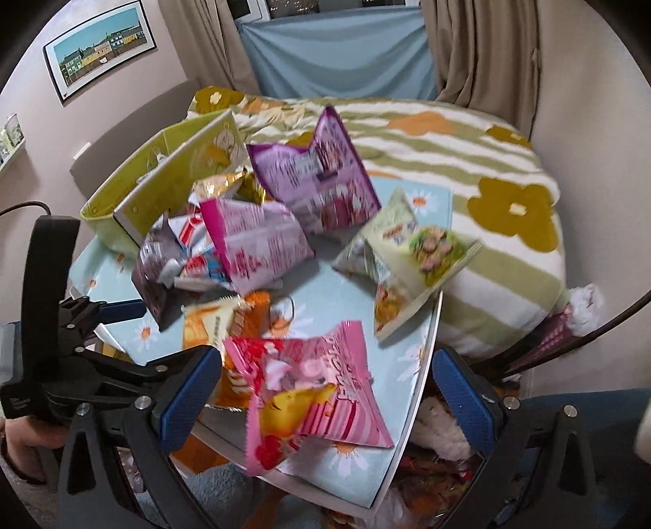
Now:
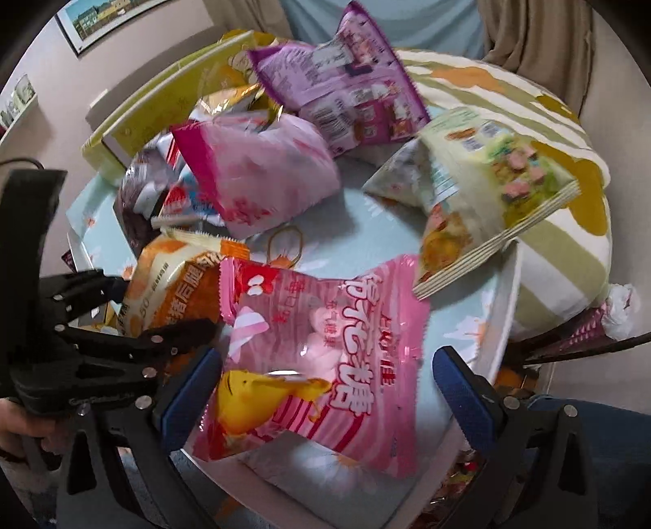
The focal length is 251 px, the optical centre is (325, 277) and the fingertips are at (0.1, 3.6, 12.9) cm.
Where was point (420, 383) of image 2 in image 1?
[374, 392]
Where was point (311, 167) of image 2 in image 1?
[292, 243]
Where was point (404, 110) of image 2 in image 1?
[360, 202]
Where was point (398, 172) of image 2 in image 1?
[354, 260]
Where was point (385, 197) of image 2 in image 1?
[347, 271]
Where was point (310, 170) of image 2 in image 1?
[291, 246]
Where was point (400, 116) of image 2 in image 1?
[356, 208]
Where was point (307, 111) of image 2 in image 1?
[289, 206]
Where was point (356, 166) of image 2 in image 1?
[325, 243]
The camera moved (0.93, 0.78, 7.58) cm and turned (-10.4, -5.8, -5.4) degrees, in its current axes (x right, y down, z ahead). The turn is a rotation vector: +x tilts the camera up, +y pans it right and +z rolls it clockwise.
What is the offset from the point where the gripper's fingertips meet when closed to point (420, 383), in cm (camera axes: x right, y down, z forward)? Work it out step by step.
In image 1: (374, 392)
Lens distortion: too large to triangulate
Depth ≈ 11.3 cm
Right of the camera ≈ 4.8 cm
Down from the camera ≈ 5.4 cm
From the fingertips = (right, down, depth) − fingertips = (4.8, 5.4, 11.3) − (0.1, 3.6, 12.9) = (4.7, 1.8, -1.6) cm
Between the fingers? maybe
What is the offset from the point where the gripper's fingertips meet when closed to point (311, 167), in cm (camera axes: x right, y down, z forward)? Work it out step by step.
In image 1: (292, 243)
Lens distortion: too large to triangulate
Depth ≈ 14.4 cm
Right of the camera ≈ -0.9 cm
Down from the camera ≈ -6.8 cm
From the fingertips = (right, down, depth) − fingertips = (-0.9, -6.8, 14.4) − (0.1, 3.6, 12.9) = (-1.0, -10.4, 1.5) cm
Between the fingers? no
